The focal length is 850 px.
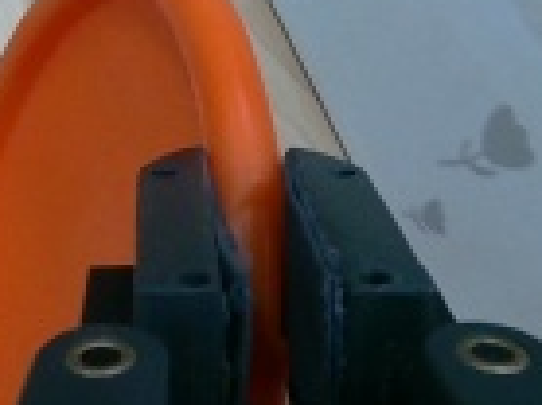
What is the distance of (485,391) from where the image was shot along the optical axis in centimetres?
6.9

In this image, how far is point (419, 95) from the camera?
266 millimetres

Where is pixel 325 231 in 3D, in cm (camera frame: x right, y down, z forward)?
(0.5, 0.3, 8.9)

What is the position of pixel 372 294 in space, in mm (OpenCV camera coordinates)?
(9, 8, 79)

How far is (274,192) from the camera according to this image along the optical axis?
0.351 feet

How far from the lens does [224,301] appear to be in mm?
79

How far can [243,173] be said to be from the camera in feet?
0.35

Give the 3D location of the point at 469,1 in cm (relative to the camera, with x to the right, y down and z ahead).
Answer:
(5.3, -5.4, 23.3)

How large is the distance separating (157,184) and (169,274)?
2.5 centimetres

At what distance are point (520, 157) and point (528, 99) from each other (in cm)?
1.8

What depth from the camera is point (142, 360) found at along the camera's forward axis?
0.07 meters

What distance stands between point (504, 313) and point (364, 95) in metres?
0.09

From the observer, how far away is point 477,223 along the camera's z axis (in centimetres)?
25.9

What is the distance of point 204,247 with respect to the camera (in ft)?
0.28

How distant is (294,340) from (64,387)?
3.1 centimetres

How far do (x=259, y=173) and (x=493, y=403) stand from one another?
0.05 metres

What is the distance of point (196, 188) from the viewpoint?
0.327 feet
